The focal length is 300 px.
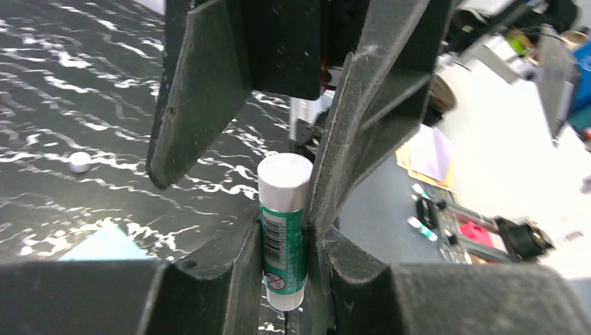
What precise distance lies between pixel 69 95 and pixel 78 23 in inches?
6.72

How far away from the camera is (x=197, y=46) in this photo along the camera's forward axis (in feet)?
0.375

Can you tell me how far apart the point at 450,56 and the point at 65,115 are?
22.58 inches

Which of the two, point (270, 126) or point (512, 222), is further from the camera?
point (512, 222)

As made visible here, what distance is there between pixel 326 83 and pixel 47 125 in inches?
17.46

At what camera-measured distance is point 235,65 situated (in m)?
0.146

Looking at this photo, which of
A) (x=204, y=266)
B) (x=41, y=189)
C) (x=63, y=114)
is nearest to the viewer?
(x=204, y=266)

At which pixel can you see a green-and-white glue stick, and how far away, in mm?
(284, 230), 106 mm

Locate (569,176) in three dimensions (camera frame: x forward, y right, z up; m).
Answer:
(1.102, 1.037, -0.024)

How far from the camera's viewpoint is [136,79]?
0.538 meters

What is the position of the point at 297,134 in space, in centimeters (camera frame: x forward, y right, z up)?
(69.7, 1.8, 8.3)

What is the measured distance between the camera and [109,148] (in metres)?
0.449

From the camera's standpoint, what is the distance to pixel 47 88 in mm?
444

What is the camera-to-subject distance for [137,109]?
1.666 feet

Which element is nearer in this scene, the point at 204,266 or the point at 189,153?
the point at 204,266

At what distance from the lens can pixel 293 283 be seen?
122mm

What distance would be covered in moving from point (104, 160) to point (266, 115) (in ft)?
1.123

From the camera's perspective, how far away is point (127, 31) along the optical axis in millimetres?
584
